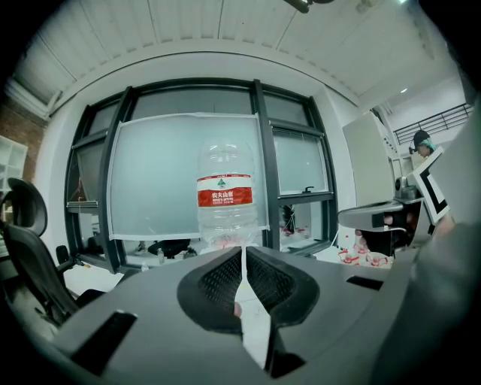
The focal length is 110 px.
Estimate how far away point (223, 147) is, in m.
0.375
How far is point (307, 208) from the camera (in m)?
1.599
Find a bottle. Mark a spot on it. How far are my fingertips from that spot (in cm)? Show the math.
Where the fingertips would meet: at (248, 243), depth ≈ 11.0 cm
Bottle: at (226, 198), depth ≈ 35.1 cm
Ahead = object depth - fingertip depth = 35.1 - 11.0 = 24.1 cm
Right of the fingertips ≈ -5.2 cm
Down from the fingertips ≈ -3.0 cm
Straight-line distance = sqrt(ahead^2 + right^2 + down^2) = sqrt(24.1^2 + (-5.2)^2 + (-3.0)^2) = 24.8 cm
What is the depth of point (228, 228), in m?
0.355
